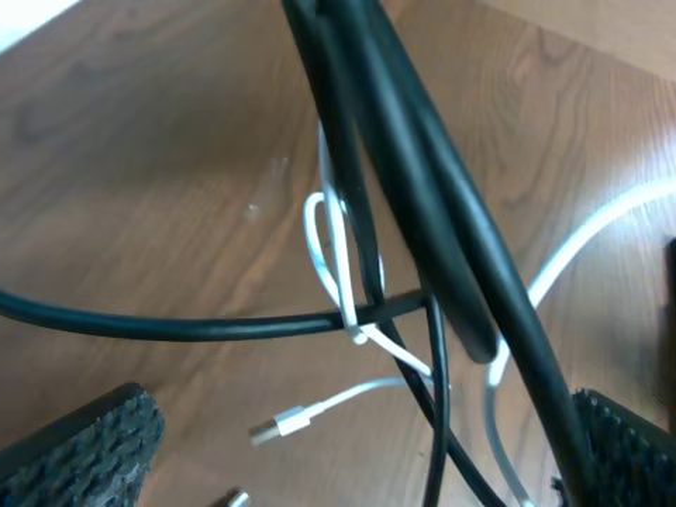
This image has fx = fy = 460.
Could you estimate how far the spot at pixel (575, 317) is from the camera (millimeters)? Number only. 427
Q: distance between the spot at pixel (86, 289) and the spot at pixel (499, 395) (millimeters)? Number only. 342
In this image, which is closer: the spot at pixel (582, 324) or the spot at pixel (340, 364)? spot at pixel (340, 364)
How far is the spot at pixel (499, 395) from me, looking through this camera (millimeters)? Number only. 374
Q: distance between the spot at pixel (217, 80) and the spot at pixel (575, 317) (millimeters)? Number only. 450
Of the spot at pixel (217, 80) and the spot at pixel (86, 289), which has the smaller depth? spot at pixel (86, 289)
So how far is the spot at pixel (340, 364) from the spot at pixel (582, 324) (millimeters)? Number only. 240
